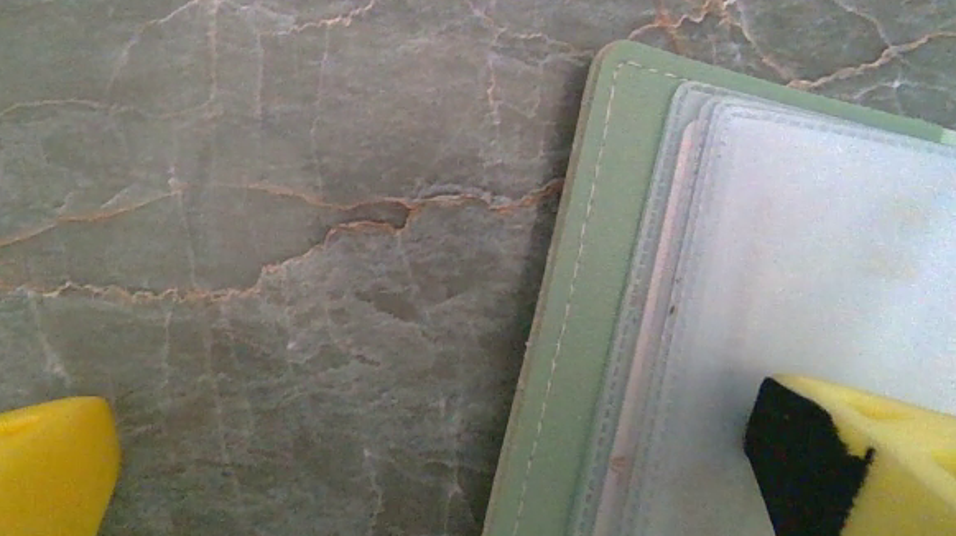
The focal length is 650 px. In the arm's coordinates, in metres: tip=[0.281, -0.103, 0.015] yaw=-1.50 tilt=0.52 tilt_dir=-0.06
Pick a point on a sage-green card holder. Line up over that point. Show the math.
Sage-green card holder: at (576, 319)
Spot straight below the gripper: (428, 398)
Offset right in the picture ≈ 0.023 m
Offset up in the picture ≈ 0.011 m
Picture right, in the arm's axes = (cos(yaw), sin(yaw)) = (cos(-1.50), sin(-1.50)) = (0.071, -0.997)
Picture up, in the arm's axes = (-sin(yaw), cos(yaw)) = (0.997, 0.071)
Move = offset right * picture right + offset up * picture up = 0.023 * (0.071, -0.997) + 0.011 * (0.997, 0.071) = (0.013, -0.022) m
Goal = tip + move = (0.281, -0.103) + (0.013, -0.022) = (0.294, -0.125) m
Distance to move = sqrt(0.013^2 + (-0.022)^2) = 0.026 m
Lined up already (within 0.02 m)? 0.026 >= 0.02, so no
